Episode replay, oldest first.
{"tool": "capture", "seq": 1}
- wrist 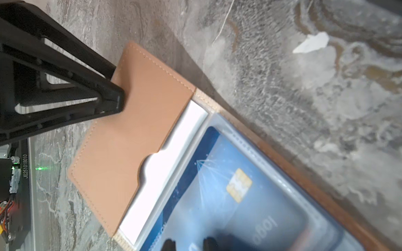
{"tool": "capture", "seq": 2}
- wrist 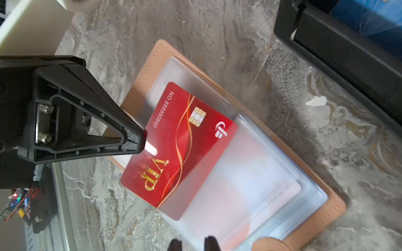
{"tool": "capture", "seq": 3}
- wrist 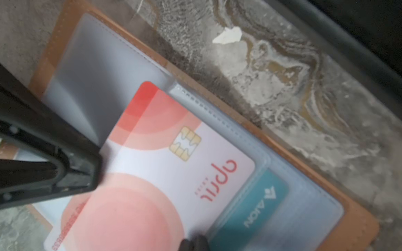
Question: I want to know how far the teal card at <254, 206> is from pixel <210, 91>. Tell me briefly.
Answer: About 0.049 m, straight-line.

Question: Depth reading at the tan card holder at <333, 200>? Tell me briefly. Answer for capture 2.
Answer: 0.147 m.

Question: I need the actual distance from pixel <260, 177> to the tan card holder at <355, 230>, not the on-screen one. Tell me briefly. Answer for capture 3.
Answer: Around 0.039 m.

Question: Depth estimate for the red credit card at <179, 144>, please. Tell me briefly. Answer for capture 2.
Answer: About 0.160 m from the camera.

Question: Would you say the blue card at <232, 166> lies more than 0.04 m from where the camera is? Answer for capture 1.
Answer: yes

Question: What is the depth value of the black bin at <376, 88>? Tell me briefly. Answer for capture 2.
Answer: 0.115 m.

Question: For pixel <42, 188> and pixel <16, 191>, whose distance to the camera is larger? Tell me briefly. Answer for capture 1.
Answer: It would be pixel <16, 191>.

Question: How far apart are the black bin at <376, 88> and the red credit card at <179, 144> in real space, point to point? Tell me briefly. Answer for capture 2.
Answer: The distance is about 0.114 m.

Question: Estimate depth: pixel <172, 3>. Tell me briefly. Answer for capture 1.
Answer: Around 0.159 m.

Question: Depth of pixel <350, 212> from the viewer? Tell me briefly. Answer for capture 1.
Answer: Its depth is about 0.078 m.

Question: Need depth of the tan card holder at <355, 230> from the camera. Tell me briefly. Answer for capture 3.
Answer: Depth: 0.089 m.

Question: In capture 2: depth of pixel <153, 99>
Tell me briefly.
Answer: Depth: 0.183 m.

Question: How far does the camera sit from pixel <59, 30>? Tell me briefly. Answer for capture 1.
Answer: Estimated at 0.144 m.

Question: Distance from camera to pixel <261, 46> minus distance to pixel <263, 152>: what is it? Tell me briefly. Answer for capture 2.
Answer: Depth difference is 0.032 m.

